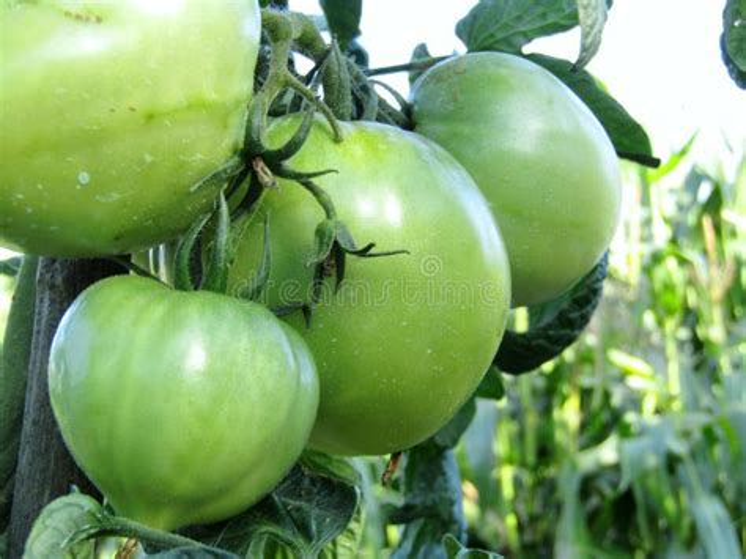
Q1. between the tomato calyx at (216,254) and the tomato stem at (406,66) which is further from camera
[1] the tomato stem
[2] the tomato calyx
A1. 1

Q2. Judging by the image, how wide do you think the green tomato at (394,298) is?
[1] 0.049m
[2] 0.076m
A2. 2

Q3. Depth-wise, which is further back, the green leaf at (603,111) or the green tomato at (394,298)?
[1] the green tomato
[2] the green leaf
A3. 2

